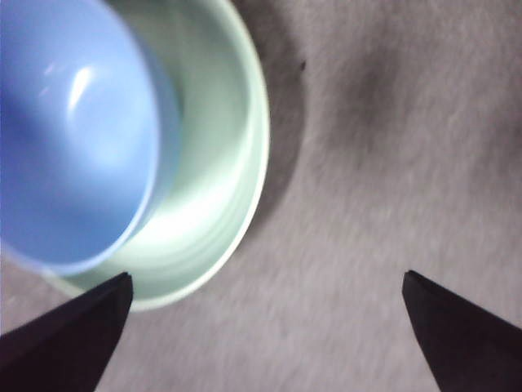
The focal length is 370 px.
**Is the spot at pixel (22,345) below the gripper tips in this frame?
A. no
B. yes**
B

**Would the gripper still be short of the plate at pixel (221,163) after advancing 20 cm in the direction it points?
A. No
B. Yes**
A

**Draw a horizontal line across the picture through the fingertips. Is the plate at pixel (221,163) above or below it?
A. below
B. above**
B

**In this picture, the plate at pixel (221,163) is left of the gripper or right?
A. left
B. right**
A

